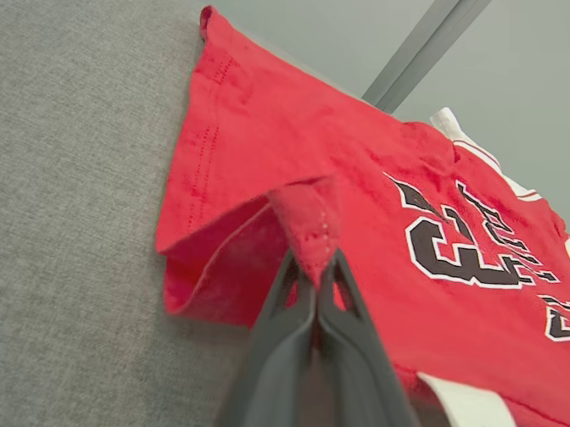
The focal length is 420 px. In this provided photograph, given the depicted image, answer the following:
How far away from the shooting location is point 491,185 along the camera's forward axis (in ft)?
1.096

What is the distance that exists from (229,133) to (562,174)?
0.776 meters

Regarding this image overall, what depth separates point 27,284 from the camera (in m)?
0.127

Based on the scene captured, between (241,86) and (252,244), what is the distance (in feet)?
0.515

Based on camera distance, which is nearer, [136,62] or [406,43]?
[136,62]

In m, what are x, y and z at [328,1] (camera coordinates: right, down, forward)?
(0.060, -0.290, 0.578)

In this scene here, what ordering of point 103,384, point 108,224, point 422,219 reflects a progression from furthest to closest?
1. point 422,219
2. point 108,224
3. point 103,384

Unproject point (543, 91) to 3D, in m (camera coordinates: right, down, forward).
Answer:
(0.417, -0.197, 0.659)

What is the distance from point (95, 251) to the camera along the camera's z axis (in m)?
0.144

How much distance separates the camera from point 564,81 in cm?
64.3

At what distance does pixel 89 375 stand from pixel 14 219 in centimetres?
5.7

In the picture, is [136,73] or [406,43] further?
[406,43]

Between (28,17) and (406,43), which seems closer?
(28,17)

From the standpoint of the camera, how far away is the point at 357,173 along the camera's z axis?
9.78 inches

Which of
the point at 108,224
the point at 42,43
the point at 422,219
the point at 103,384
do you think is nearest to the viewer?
the point at 103,384

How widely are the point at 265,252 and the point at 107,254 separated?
2.47 inches

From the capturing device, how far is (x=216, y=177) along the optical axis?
190 mm

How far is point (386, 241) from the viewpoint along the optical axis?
0.720 feet

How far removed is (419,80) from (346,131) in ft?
1.508

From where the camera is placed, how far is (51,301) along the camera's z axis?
128 mm

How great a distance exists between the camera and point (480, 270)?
0.801 ft

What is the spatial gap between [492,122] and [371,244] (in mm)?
606

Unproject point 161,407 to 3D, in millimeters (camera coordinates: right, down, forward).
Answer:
(-38, 59, 125)
